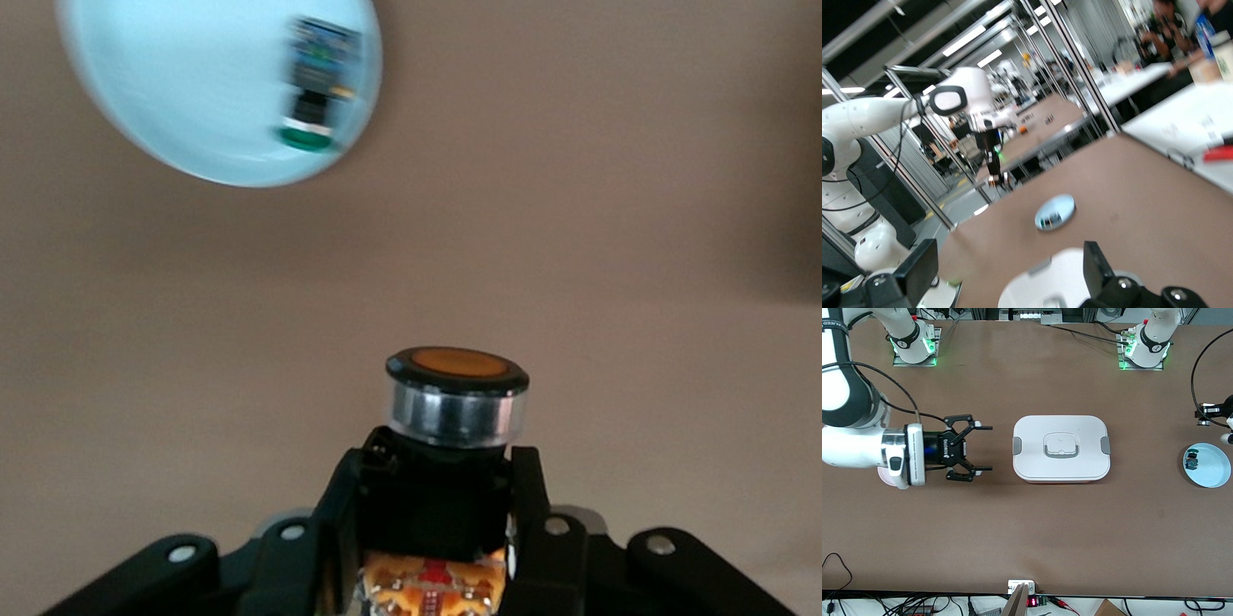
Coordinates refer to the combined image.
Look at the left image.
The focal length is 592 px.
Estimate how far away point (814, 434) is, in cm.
53.6
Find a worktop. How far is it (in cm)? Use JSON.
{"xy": [628, 158], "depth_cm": 41.5}
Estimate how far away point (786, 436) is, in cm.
53.7
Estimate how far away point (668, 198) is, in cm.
42.9
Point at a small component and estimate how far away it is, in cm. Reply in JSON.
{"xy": [316, 82], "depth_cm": 36.1}
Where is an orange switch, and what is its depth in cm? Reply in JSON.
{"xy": [455, 412], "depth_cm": 13.2}
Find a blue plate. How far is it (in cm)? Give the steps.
Pixel: (156, 23)
Edges: (61, 37), (380, 37)
Apparent span = 380 − 61 = 319 px
True span ≈ 20.6 cm
Distance from the camera = focal length × true span / apparent span = 592 × 20.6 / 319 = 38.2 cm
